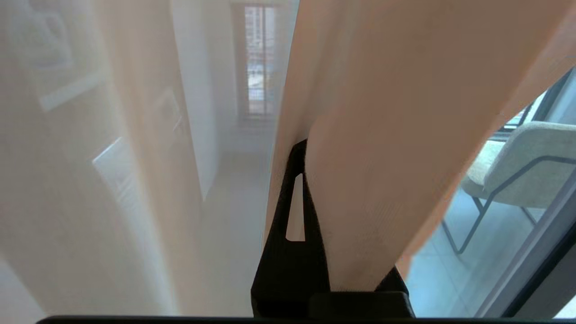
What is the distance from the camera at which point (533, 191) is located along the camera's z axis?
1.457 ft
